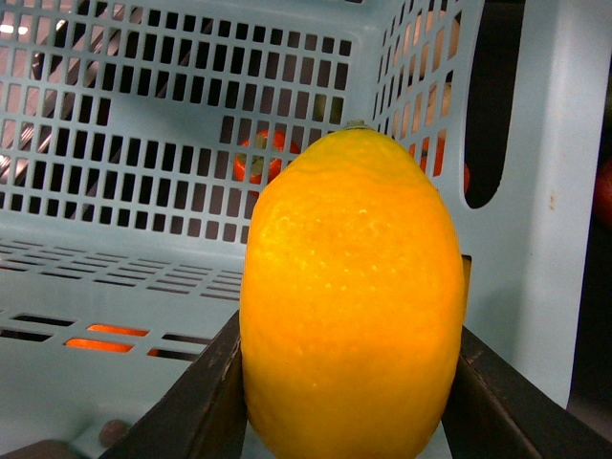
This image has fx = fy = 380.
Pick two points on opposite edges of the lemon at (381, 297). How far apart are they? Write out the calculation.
Real span: about 4.3 cm
Endpoints: (242, 284), (465, 306)
Span in the image = sqrt((465 - 242)^2 + (306 - 284)^2) = 224 px
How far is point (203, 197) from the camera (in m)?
0.309
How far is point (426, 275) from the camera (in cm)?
6.7
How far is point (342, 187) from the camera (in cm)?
7.1
